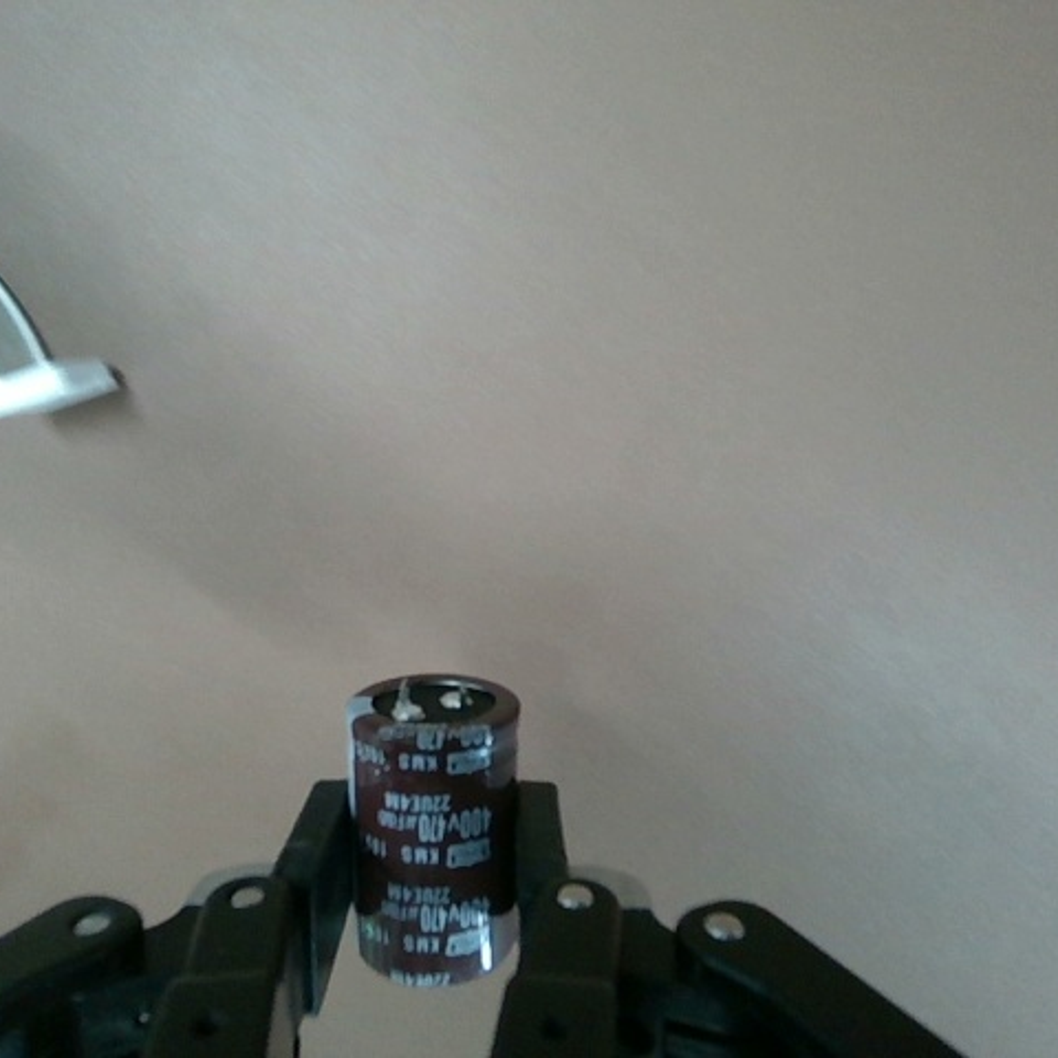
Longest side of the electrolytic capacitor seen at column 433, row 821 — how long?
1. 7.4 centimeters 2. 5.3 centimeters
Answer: 2.
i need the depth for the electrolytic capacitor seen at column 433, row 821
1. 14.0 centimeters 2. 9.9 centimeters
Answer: 1.
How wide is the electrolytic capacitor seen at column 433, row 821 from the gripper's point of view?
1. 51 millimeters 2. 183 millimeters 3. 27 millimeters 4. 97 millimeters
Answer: 3.
